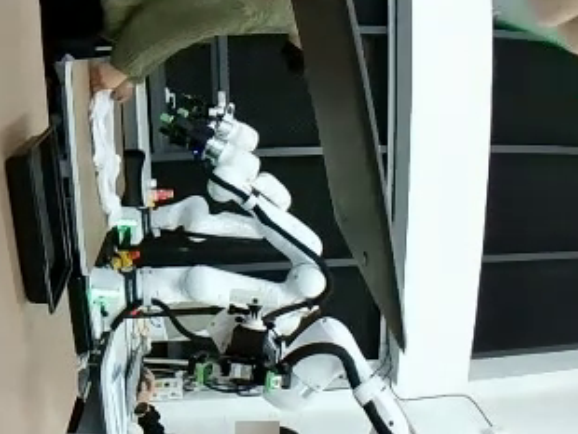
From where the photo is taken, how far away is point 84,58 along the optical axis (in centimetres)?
186.2

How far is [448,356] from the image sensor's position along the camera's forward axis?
530.0 centimetres

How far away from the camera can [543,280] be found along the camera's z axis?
17.984ft

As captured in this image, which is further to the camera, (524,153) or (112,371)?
(524,153)

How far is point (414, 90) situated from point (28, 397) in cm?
430.4

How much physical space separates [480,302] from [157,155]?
9.435 feet

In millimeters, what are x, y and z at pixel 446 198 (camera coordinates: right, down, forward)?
(1166, -150, 4919)

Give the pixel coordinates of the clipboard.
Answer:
[334, 71]

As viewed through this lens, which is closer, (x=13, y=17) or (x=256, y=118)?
(x=13, y=17)

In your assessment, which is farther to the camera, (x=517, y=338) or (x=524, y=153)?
(x=517, y=338)

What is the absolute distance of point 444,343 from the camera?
5258 mm

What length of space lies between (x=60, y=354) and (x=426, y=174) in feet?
13.893

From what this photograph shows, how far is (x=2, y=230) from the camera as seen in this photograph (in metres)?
0.617

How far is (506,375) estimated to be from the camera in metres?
5.479

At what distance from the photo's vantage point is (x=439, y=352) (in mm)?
5272

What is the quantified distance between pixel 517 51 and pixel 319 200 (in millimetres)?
1914

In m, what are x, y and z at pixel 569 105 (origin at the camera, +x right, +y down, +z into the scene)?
(2.247, -0.924, 5.068)

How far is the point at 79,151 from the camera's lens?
1721mm
